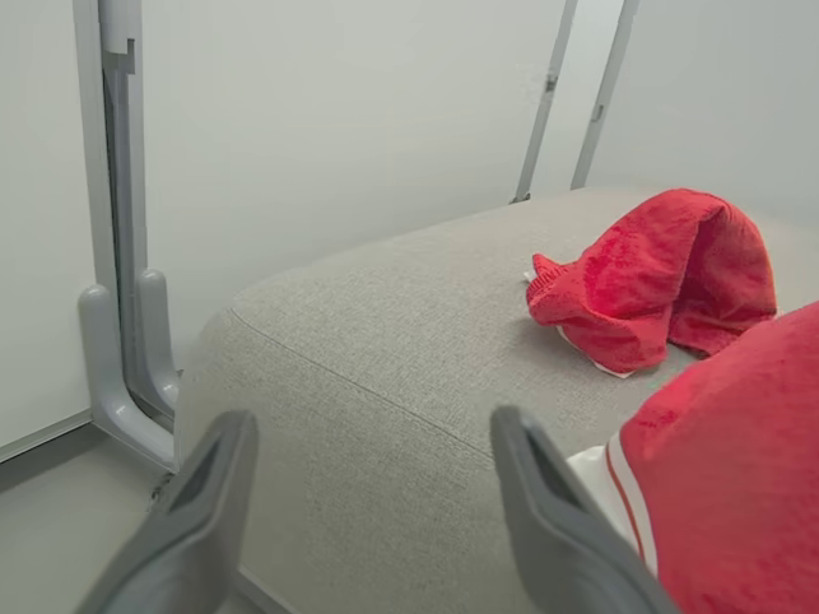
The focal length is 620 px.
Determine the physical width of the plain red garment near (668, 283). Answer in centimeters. Probably around 15.1 centimeters.
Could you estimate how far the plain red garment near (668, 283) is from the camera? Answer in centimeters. Close to 41.8 centimeters.
